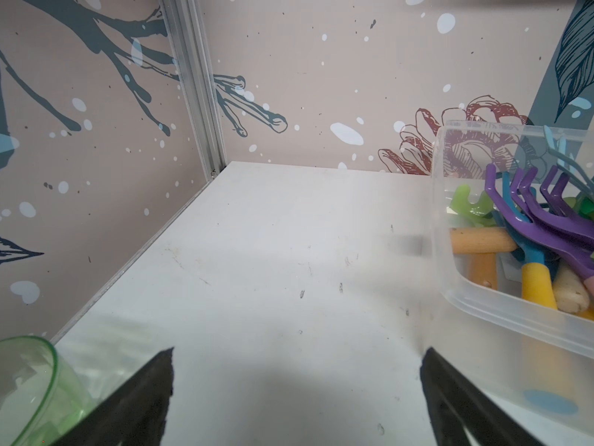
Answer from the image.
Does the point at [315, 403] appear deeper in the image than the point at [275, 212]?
no
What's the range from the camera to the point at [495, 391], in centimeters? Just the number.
17.8
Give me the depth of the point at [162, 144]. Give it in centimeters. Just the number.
39.9
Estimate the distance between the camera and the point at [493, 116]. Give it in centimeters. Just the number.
39.9
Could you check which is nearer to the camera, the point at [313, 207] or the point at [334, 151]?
point at [313, 207]
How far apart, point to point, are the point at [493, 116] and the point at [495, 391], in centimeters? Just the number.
39.2
